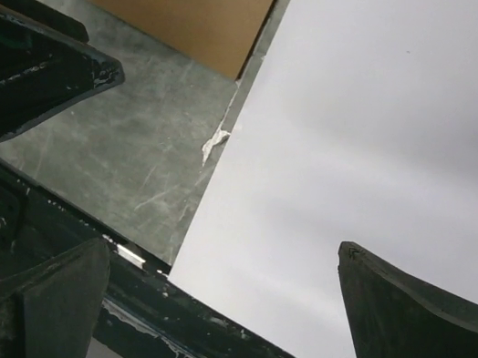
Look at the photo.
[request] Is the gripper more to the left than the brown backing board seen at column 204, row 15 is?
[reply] no
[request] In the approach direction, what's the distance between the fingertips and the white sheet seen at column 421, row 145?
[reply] 114 mm
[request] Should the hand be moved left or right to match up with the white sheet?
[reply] right
